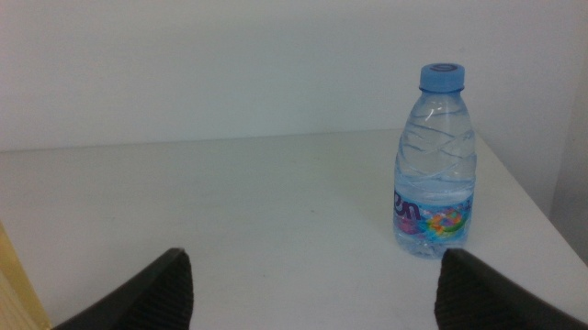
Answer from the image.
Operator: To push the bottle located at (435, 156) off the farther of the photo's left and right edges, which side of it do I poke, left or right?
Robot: Right
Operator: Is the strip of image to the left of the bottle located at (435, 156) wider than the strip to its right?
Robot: Yes
